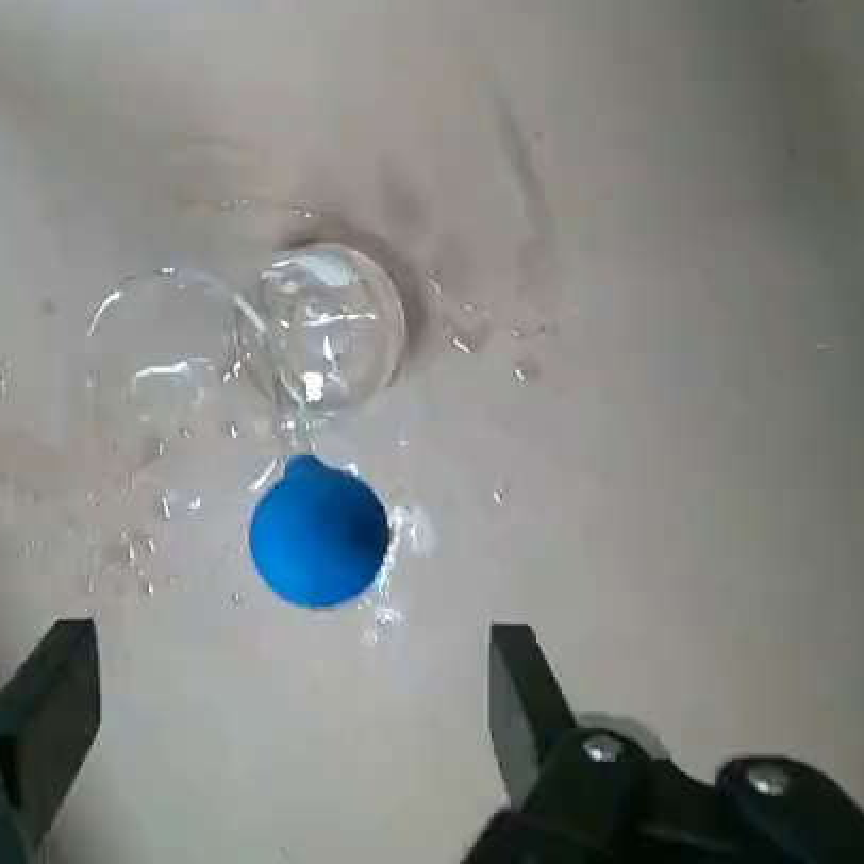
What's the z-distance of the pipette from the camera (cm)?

18.7

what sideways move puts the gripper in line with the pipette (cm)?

right: 0.3

